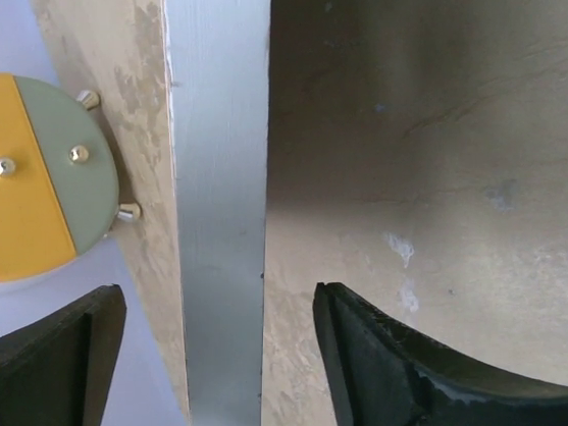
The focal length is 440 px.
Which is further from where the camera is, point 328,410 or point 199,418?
point 328,410

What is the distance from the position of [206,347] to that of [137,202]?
0.465 metres

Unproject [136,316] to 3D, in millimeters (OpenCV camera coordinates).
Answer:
(-223, 155, 637)

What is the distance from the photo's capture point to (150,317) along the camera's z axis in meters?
0.604

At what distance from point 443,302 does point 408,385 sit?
0.671ft

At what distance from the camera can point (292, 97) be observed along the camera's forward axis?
31.3 cm

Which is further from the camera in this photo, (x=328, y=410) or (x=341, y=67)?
(x=328, y=410)

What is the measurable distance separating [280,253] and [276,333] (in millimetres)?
84

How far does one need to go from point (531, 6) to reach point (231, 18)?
6.74 inches

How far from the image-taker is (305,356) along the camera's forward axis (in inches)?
14.87

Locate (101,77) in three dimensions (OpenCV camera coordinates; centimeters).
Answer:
(-22.4, -16.5, 51.9)

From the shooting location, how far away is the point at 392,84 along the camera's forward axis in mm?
257

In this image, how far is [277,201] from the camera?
351mm

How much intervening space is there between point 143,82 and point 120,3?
0.083 metres

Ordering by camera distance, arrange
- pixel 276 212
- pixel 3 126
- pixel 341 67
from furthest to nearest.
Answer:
pixel 3 126
pixel 276 212
pixel 341 67

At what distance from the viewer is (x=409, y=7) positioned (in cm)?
24.0

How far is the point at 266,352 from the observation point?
0.421 m

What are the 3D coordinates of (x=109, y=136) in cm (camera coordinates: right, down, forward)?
(-22.3, -9.8, 54.1)

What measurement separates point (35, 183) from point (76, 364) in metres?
0.412

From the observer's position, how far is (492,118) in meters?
0.225

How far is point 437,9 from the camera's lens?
0.753 feet

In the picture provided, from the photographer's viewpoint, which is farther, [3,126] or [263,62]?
[3,126]

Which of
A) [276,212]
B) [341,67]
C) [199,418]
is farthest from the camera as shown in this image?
[276,212]
